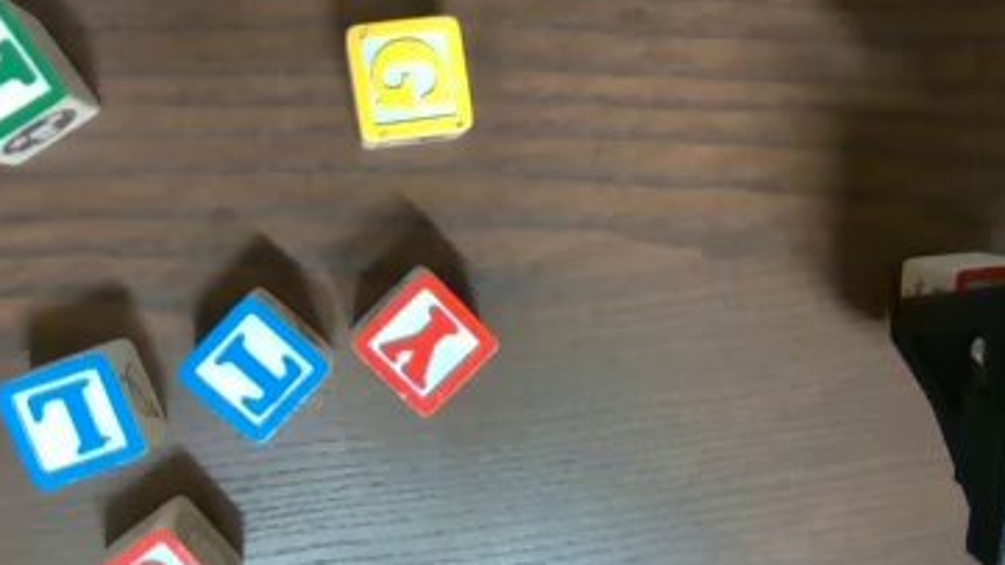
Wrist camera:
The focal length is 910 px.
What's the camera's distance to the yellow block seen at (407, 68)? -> 23.9 centimetres
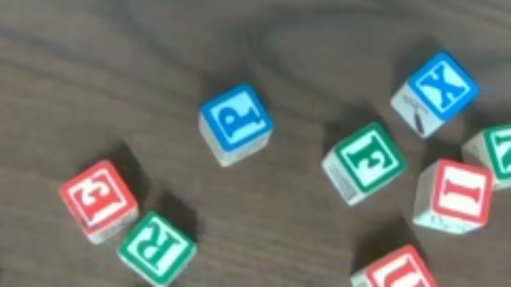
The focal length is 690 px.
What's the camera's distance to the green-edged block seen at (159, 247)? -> 34.4 centimetres
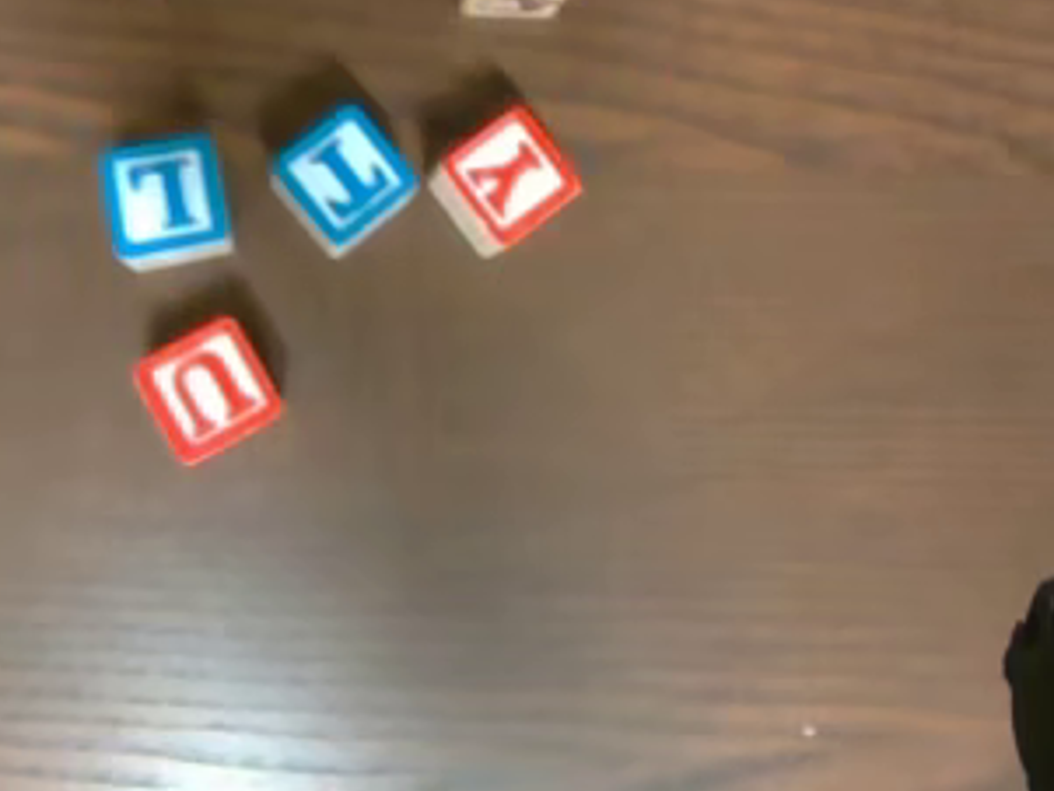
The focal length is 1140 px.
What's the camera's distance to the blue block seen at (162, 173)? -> 30.9 centimetres
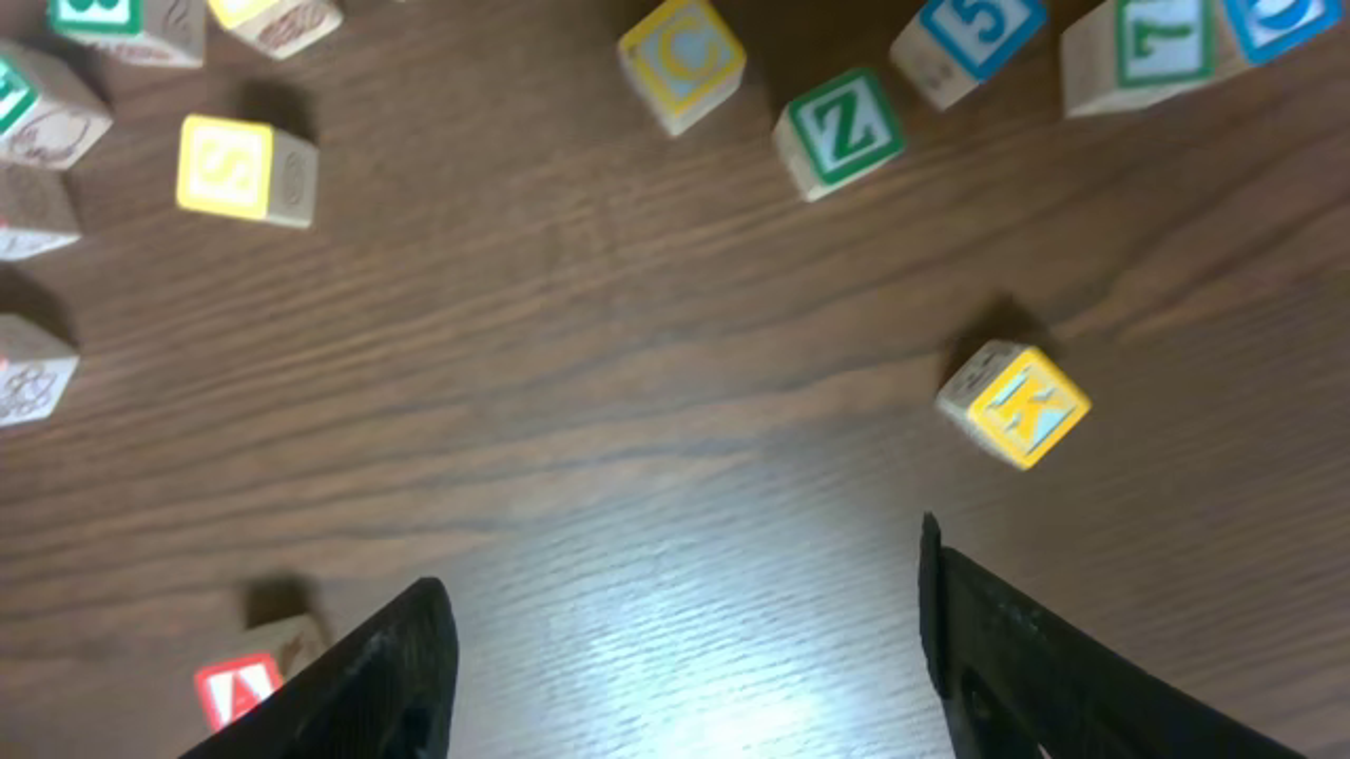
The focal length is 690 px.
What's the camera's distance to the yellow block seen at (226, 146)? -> 22.1 centimetres
